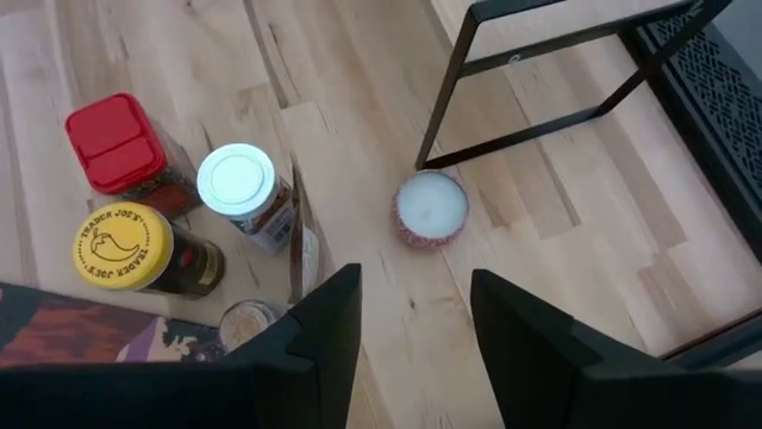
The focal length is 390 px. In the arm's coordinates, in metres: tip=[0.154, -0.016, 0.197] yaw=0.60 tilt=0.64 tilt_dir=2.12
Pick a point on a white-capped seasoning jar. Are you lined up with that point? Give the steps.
White-capped seasoning jar: pixel (244, 191)
Spot straight below the gripper: (385, 311)
Gap right in the picture ≈ -0.086 m
Gap up in the picture ≈ 0.062 m
Picture right, in the arm's axes = (cos(yaw), sin(yaw)) = (cos(0.60), sin(0.60)) = (0.825, 0.565)
Picture up, in the arm's axes = (-sin(yaw), cos(yaw)) = (-0.565, 0.825)
Move = gap right · picture right + gap up · picture up = -0.086 · (0.825, 0.565) + 0.062 · (-0.565, 0.825) = (-0.106, 0.003) m
Target = tip + move = (0.154, -0.016) + (-0.106, 0.003) = (0.048, -0.013) m
Length of the move = √((-0.106)² + 0.003²) = 0.106 m
Lined up (within 0.02 m)? 0.106 ≥ 0.02, so no
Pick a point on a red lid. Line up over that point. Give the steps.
Red lid: pixel (112, 136)
Spot straight below the gripper: (385, 311)
Gap right in the picture ≈ -0.184 m
Gap up in the picture ≈ 0.106 m
Picture right, in the arm's axes = (cos(yaw), sin(yaw)) = (cos(0.60), sin(0.60)) = (0.825, 0.565)
Picture up, in the arm's axes = (-sin(yaw), cos(yaw)) = (-0.565, 0.825)
Move = gap right · picture right + gap up · picture up = -0.184 · (0.825, 0.565) + 0.106 · (-0.565, 0.825) = (-0.212, -0.017) m
Target = tip + move = (0.154, -0.016) + (-0.212, -0.017) = (-0.058, -0.033) m
Length of the move = √((-0.212)² + (-0.017)²) = 0.213 m
Lined up to begin with (within 0.02 m)? 0.213 ≥ 0.02, so no
